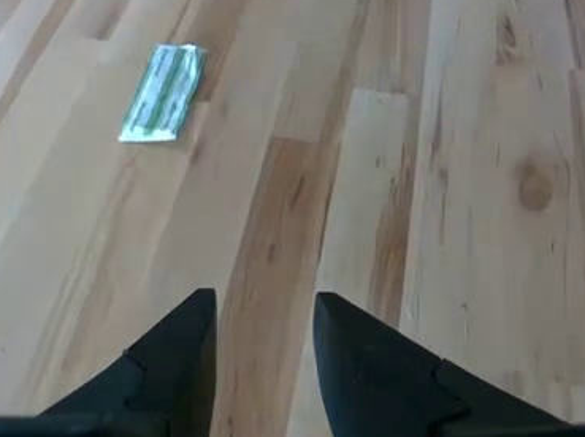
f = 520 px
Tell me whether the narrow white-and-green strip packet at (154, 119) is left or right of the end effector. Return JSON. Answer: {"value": "left"}
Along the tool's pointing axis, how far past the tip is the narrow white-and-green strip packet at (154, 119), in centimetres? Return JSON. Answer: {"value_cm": 24.2}
